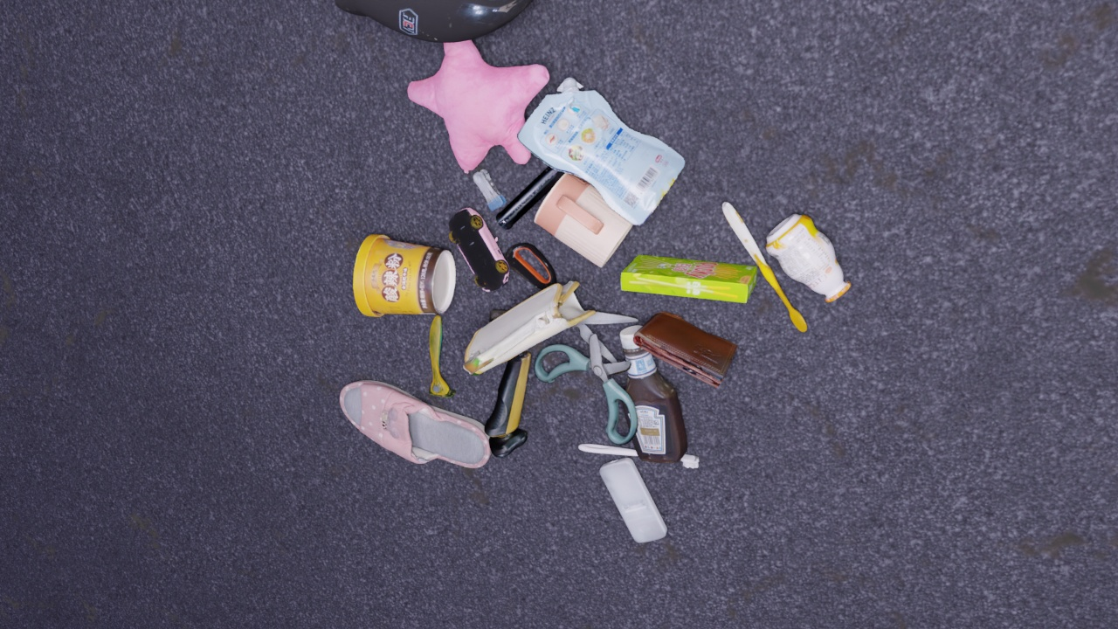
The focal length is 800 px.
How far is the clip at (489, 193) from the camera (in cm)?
109.7
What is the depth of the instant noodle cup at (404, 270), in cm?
114.4
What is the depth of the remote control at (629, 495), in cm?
119.0
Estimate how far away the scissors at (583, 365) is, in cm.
112.4
